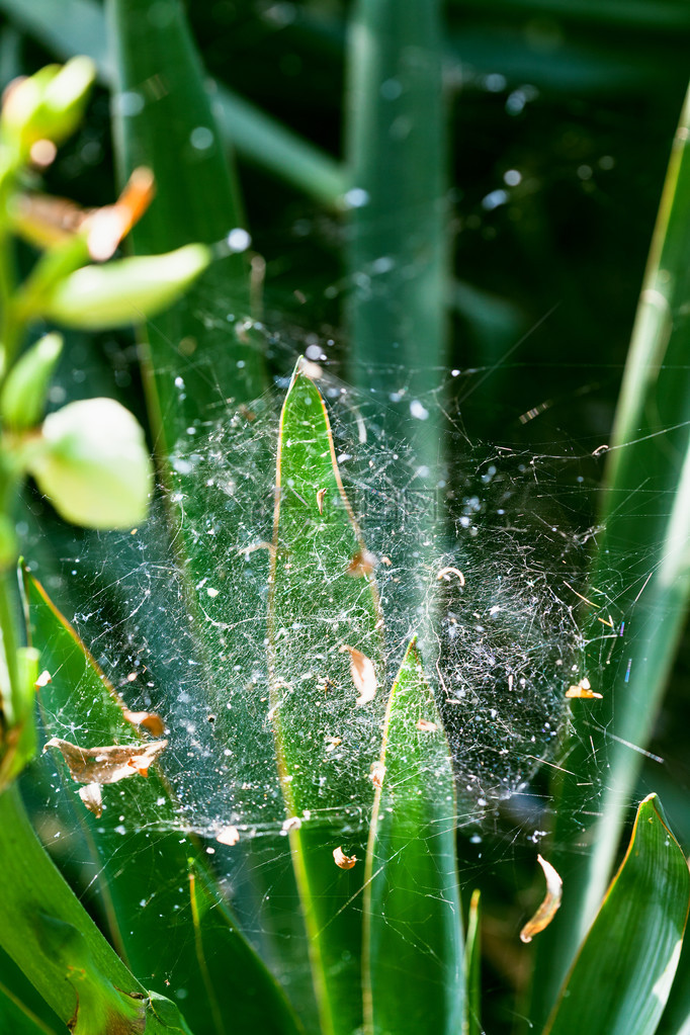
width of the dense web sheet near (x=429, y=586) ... 175 mm.
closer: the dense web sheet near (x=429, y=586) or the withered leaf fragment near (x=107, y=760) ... The withered leaf fragment.
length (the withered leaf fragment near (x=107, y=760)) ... 27 mm.
